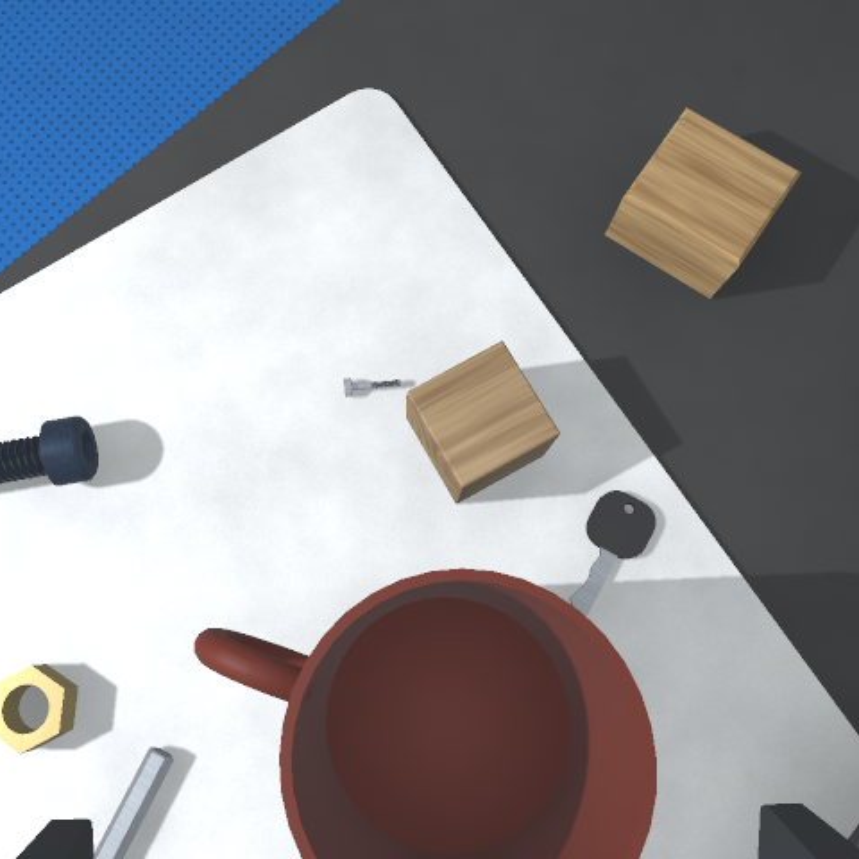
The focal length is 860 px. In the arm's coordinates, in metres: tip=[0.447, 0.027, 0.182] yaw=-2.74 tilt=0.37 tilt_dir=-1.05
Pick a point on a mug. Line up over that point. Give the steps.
Mug: pixel (455, 725)
Spot straight below the gripper: (414, 729)
Error right in the picture ≈ 0.015 m
Error up in the picture ≈ 0.001 m
Picture right, in the arm's axes = (cos(yaw), sin(yaw)) = (cos(-2.74), sin(-2.74)) = (-0.920, -0.391)
Picture up, in the arm's axes = (-sin(yaw), cos(yaw)) = (0.391, -0.920)
Move = error right × picture right + error up × picture up = 0.015 × (-0.920, -0.391) + 0.001 × (0.391, -0.920) = (-0.013, -0.007) m
Target = tip + move = (0.447, 0.027) + (-0.013, -0.007) = (0.434, 0.020) m
Length of the move = √((-0.013)² + (-0.007)²) = 0.015 m
Already lined up (within 0.02 m)? 0.015 < 0.02, so yes
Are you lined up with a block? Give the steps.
Block: pixel (480, 421)
Spot straight below the gripper: (414, 729)
Error right in the picture ≈ 0.025 m
Error up in the picture ≈ 0.103 m
Picture right, in the arm's axes = (cos(yaw), sin(yaw)) = (cos(-2.74), sin(-2.74)) = (-0.920, -0.391)
Picture up, in the arm's axes = (-sin(yaw), cos(yaw)) = (0.391, -0.920)
Move = error right × picture right + error up × picture up = 0.025 × (-0.920, -0.391) + 0.103 × (0.391, -0.920) = (0.017, -0.105) m
Target = tip + move = (0.447, 0.027) + (0.017, -0.105) = (0.464, -0.078) m
Length of the move = √(0.017² + (-0.105)²) = 0.106 m
Lined up (within 0.02 m)? 0.106 ≥ 0.02, so no
